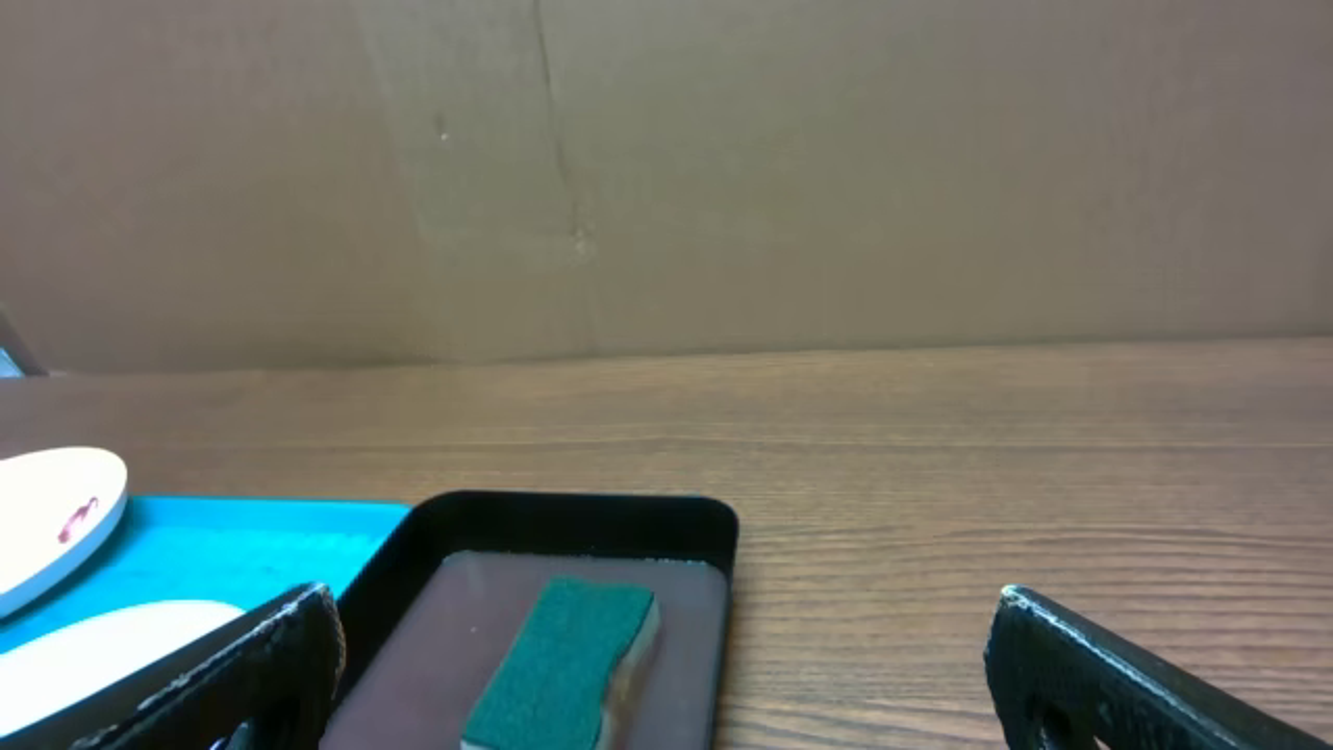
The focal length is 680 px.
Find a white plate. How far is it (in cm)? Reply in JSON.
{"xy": [63, 486], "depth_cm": 49.0}
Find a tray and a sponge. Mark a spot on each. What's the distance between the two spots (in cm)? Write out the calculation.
Tray: pixel (230, 551), depth ≈ 42.9 cm
Sponge: pixel (563, 688), depth ≈ 27.2 cm
Difference across the image ≈ 23.7 cm
Depth difference = 42.9 - 27.2 = 15.7 cm
Distance = √(difference across the image² + depth difference²) = √(23.7² + 15.7²) = 28.4 cm
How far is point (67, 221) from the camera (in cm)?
69.9
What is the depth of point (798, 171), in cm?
54.6
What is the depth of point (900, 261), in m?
0.568
